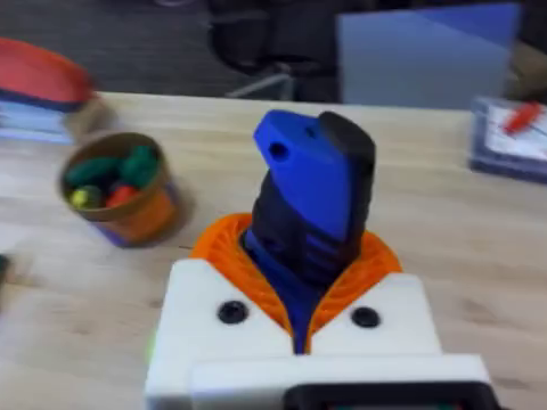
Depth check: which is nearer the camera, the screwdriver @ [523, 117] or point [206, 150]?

screwdriver @ [523, 117]

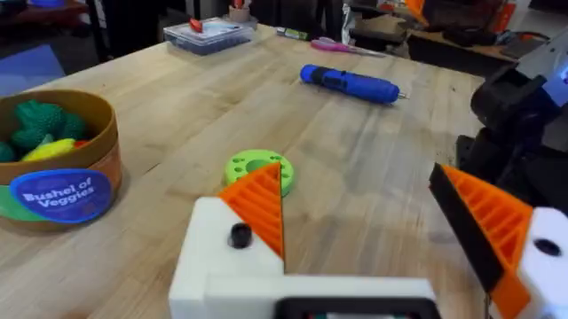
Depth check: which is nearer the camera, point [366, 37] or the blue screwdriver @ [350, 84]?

blue screwdriver @ [350, 84]

